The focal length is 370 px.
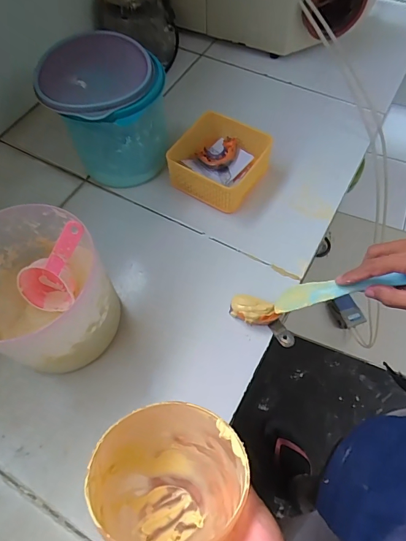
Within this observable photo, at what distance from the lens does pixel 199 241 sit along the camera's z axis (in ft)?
1.907

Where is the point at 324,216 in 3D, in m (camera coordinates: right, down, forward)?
(0.196, -0.087, 0.602)

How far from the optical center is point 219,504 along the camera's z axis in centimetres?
31.5

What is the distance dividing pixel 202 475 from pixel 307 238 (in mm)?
367

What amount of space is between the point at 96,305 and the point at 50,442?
180 mm

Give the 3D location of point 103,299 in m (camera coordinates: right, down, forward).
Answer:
(-0.115, 0.033, 0.430)

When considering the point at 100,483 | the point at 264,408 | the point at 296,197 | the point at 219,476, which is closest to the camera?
the point at 100,483

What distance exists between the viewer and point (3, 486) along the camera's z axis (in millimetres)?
426

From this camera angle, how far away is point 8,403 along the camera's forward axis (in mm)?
468

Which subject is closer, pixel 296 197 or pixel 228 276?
pixel 228 276

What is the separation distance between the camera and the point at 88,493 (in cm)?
27.1

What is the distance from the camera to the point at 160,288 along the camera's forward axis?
0.557 m

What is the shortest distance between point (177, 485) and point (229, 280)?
0.287 meters

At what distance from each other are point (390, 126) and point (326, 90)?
4.163 ft

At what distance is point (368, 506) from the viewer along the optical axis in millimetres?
323

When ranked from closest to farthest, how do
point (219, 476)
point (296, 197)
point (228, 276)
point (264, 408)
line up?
1. point (219, 476)
2. point (228, 276)
3. point (296, 197)
4. point (264, 408)

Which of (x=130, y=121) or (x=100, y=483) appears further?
(x=130, y=121)

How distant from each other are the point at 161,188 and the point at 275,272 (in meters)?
0.243

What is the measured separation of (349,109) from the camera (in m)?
0.699

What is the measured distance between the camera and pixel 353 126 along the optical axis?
0.689m

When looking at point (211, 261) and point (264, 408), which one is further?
point (264, 408)

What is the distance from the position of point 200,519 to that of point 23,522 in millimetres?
226

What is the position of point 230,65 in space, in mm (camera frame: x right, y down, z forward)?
(59, -431, 783)
